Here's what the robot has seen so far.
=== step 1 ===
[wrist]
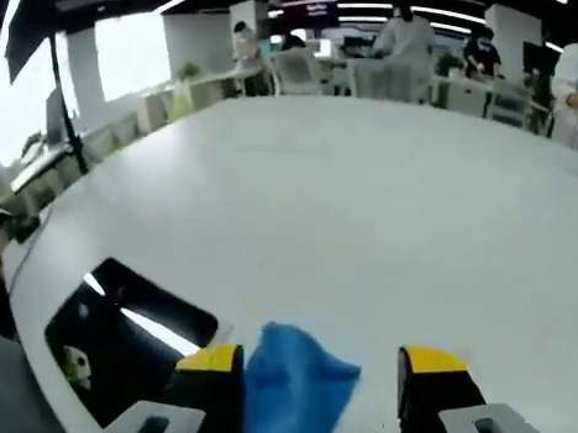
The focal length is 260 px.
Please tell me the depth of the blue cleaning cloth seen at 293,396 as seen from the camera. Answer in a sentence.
The picture puts the blue cleaning cloth seen at 293,396 at a depth of 0.142 meters.
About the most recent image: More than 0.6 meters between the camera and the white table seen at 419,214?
no
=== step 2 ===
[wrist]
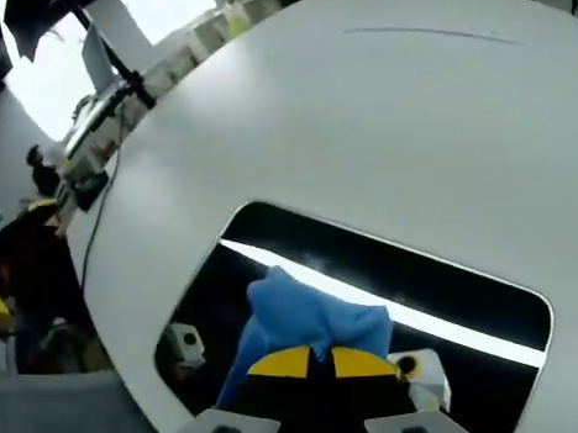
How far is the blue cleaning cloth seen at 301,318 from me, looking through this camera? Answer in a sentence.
Relative to the camera, the blue cleaning cloth seen at 301,318 sits at a depth of 0.112 meters.
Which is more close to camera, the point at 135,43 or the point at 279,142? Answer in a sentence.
Out of the point at 135,43 and the point at 279,142, closest to the camera is the point at 279,142.
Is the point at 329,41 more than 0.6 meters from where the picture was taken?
no
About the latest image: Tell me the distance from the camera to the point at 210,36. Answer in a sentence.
The point at 210,36 has a depth from the camera of 3.492 meters.
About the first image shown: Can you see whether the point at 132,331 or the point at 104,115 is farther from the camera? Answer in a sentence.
In terms of distance to the camera, between the point at 132,331 and the point at 104,115 the larger belongs to the point at 104,115.
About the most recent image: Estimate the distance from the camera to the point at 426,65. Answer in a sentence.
Looking through the camera, the point at 426,65 is about 0.236 meters away.
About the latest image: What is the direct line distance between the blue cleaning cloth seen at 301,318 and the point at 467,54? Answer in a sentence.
The distance of the blue cleaning cloth seen at 301,318 from the point at 467,54 is about 0.355 meters.
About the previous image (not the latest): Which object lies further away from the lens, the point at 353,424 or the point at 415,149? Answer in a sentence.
Of the point at 353,424 and the point at 415,149, the more remote from the camera is the point at 415,149.
